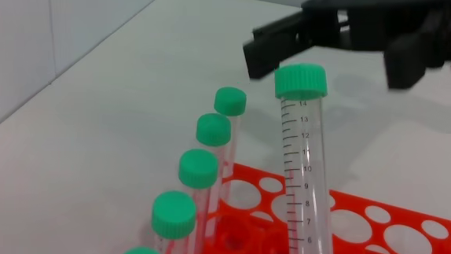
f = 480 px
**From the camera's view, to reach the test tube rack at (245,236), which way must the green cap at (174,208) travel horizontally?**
right

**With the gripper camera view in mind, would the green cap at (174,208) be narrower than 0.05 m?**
Yes

